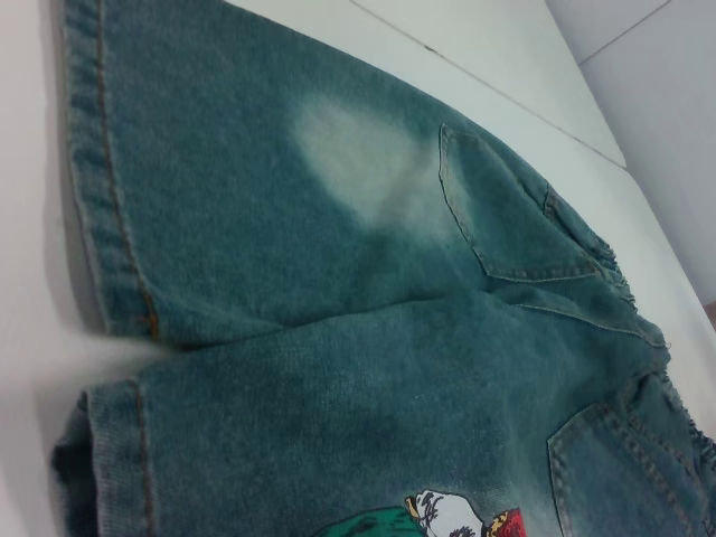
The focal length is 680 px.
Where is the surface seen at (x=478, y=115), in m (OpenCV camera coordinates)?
(0.103, -0.127, 0.554)

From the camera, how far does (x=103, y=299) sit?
20.5 centimetres

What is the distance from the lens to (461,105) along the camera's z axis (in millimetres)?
536

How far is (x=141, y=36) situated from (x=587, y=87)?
0.79 m

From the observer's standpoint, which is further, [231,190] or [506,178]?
[506,178]

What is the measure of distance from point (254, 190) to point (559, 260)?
0.25m

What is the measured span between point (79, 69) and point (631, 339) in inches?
14.01

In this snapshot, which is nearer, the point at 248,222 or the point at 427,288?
the point at 248,222

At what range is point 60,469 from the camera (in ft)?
0.58

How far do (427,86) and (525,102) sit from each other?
8.23 inches

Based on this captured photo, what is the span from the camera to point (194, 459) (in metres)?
0.20

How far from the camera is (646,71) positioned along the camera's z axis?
0.90m

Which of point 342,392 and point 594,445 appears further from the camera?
point 594,445

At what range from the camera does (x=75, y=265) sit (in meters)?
0.21

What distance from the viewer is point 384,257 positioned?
338 mm

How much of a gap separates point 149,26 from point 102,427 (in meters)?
0.18

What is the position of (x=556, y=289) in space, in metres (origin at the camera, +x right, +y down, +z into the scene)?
(0.134, 0.011, 0.445)

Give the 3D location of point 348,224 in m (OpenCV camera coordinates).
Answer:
(-0.001, -0.023, 0.331)

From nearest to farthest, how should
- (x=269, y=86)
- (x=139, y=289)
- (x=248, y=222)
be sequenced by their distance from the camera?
(x=139, y=289)
(x=248, y=222)
(x=269, y=86)

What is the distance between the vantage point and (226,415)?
21.6 centimetres

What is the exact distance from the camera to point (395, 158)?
39.5cm

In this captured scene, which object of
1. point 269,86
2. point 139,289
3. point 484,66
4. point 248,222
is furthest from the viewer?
point 484,66

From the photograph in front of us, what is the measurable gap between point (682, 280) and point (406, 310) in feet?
2.02
